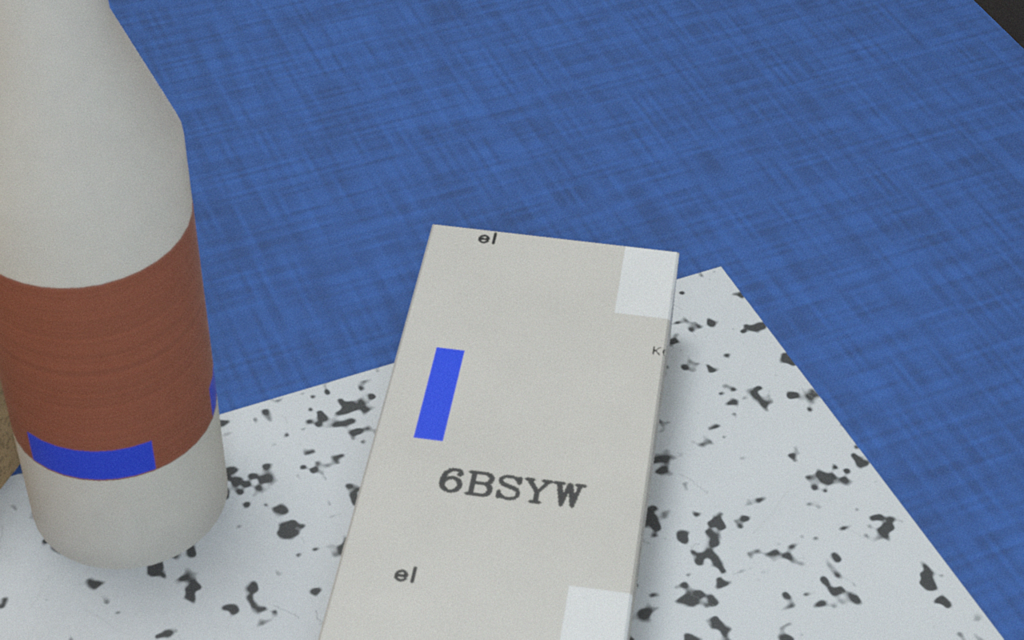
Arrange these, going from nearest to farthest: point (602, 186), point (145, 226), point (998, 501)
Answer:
1. point (145, 226)
2. point (998, 501)
3. point (602, 186)

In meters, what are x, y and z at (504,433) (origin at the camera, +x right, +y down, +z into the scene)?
(-0.002, 0.033, 0.575)

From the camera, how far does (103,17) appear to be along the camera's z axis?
0.478m

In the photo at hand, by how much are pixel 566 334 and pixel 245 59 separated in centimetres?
22.9

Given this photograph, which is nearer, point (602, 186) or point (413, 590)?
point (413, 590)

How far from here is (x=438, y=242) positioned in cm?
63.4

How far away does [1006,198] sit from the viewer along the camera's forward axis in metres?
0.715

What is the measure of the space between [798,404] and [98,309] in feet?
0.787

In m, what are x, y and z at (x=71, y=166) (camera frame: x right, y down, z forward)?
(-0.109, -0.038, 0.483)

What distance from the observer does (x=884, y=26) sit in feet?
2.595

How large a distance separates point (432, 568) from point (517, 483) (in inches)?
1.53

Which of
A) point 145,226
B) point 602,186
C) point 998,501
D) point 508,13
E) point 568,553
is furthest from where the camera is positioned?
point 508,13

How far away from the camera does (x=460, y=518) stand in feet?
1.807

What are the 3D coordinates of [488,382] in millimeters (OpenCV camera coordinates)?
(-7, 19, 589)

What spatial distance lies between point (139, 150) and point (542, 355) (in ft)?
0.515

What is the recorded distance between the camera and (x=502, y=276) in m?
0.623

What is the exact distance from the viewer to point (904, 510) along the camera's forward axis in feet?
1.989

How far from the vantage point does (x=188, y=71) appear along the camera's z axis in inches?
29.98

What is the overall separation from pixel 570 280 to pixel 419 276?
48 millimetres

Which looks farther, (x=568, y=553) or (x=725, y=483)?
(x=725, y=483)

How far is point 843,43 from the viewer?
30.80 inches

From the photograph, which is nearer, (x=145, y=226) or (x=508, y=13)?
(x=145, y=226)

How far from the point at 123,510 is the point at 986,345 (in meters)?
0.292
